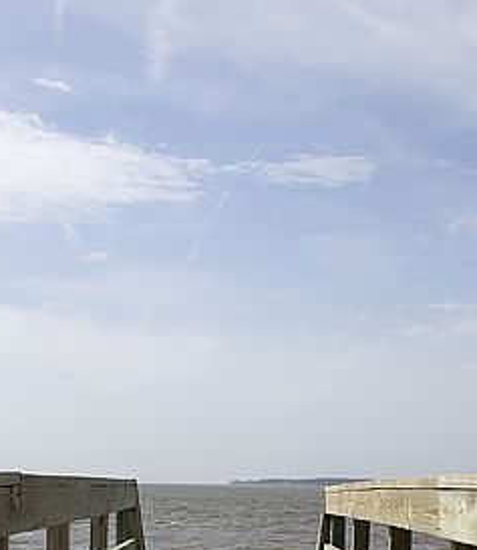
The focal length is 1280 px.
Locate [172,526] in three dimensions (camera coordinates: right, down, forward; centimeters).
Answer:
(-293, 1104, 5571)

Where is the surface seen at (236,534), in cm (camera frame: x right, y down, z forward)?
(-9, 1010, 4934)

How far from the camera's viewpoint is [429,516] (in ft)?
15.8

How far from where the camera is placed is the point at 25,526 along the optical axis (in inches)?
189

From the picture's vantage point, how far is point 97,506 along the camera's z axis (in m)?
7.47

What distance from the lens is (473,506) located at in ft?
13.0

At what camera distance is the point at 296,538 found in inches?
1862

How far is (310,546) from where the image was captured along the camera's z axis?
142 feet

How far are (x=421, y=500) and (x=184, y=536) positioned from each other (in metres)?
43.7

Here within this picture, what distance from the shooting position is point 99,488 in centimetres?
752

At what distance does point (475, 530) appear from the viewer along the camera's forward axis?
390 centimetres

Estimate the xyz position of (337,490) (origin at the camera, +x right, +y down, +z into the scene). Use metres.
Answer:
(0.70, 1.52, 8.94)

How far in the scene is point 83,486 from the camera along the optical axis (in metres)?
6.66
